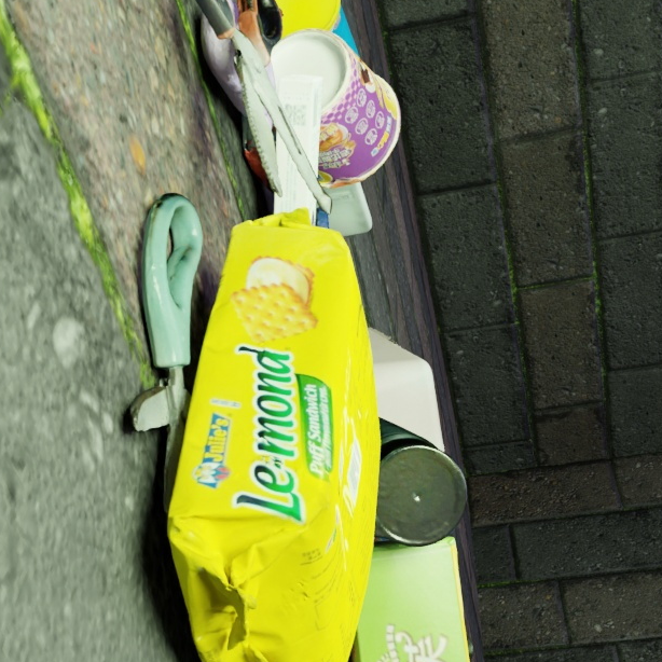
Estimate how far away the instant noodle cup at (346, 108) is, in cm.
81.4
